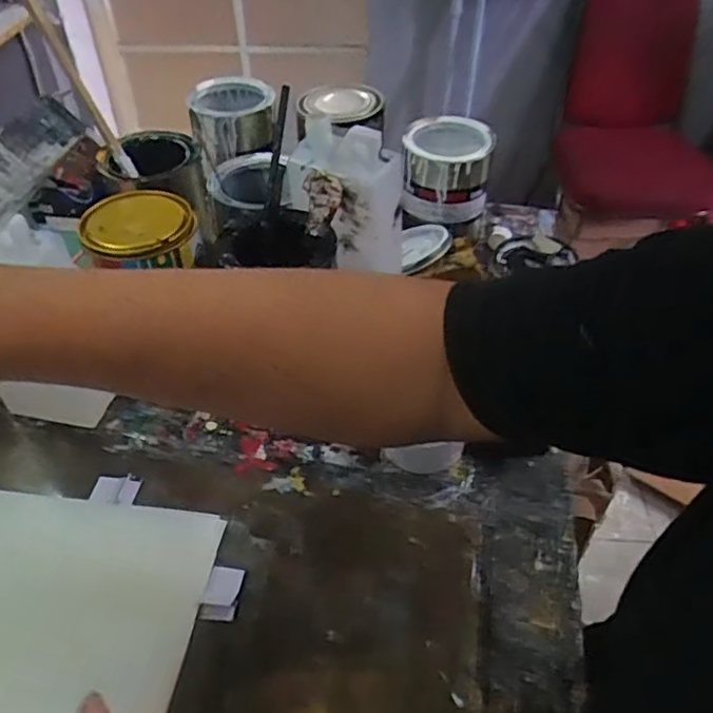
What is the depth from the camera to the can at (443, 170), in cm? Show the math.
Opposite edges: (448, 115), (448, 226)
True size across the line of sight ≈ 13.5 cm
Apparent size = 226 − 115 = 111 px
Focal length ≈ 630 px
Distance = focal length × true size ÷ apparent size = 630 × 13.5 ÷ 111 = 76.6 cm
